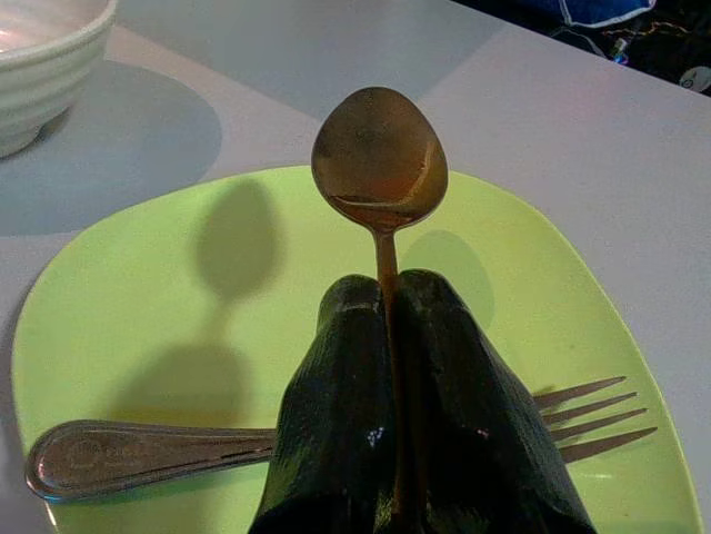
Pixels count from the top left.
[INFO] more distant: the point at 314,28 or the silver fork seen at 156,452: The point at 314,28.
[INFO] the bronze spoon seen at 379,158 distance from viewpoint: 0.129 metres.
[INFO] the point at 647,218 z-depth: 0.286 metres.
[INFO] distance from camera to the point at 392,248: 0.121 metres.
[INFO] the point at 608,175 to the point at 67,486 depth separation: 0.193 metres.
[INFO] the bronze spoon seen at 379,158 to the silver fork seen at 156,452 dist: 0.111 metres.
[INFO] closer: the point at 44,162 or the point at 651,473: The point at 651,473.
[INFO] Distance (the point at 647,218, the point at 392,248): 0.244 metres.
